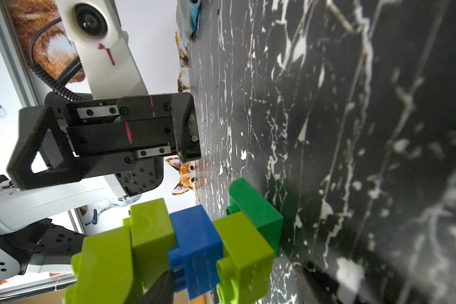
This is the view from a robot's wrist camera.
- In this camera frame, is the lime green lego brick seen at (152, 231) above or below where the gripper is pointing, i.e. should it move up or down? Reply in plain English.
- Shift up.
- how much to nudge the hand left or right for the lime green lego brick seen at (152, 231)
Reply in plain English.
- It comes to 1.5 inches to the left.
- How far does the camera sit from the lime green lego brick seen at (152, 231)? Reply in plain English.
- The lime green lego brick seen at (152, 231) sits about 3.4 inches away.
